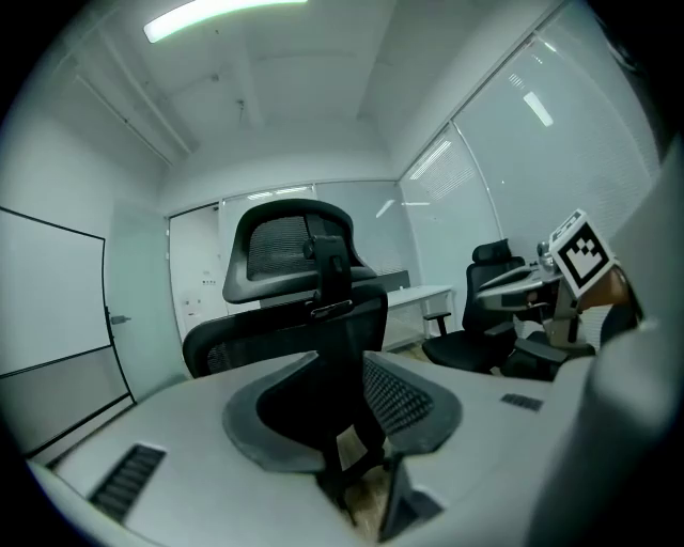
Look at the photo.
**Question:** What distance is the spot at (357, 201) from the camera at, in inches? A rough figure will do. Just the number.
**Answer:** 84

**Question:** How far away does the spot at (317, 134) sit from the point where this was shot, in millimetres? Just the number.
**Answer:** 2082

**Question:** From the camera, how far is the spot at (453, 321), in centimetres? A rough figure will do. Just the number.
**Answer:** 167

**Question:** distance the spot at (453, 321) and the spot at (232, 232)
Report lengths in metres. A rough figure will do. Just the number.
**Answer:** 2.97

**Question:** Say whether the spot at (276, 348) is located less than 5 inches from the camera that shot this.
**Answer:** no

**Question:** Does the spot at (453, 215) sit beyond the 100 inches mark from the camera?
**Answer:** no

